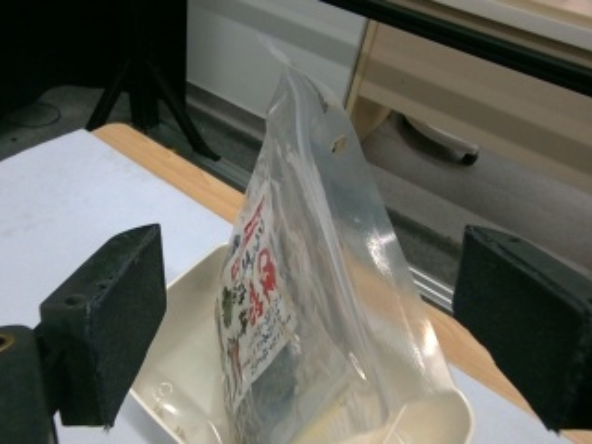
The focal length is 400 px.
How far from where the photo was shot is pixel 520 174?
181.6 centimetres

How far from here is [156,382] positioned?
0.338 meters

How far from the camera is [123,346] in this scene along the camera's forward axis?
0.073 meters

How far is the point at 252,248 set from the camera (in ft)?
0.790

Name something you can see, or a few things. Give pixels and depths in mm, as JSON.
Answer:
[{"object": "tray", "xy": [180, 369], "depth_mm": 352}, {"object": "bag", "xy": [298, 267], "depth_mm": 181}]

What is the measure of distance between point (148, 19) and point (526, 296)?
157.9 centimetres

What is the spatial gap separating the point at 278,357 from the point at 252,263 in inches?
2.36

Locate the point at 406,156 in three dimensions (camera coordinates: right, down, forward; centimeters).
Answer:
(47.7, -28.7, 177.9)

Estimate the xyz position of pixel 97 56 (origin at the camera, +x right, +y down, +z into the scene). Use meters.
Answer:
(-0.787, -0.655, 1.540)

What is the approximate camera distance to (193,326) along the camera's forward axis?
370 millimetres

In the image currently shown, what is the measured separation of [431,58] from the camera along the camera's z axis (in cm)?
123.9

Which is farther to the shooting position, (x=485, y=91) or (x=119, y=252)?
(x=485, y=91)

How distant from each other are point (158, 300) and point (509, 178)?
195.0cm

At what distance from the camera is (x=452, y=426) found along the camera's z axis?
290 millimetres

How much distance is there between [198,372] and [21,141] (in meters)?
1.510

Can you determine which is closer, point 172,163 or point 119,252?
point 119,252

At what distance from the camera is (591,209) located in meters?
1.714

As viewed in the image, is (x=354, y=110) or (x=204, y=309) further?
(x=354, y=110)
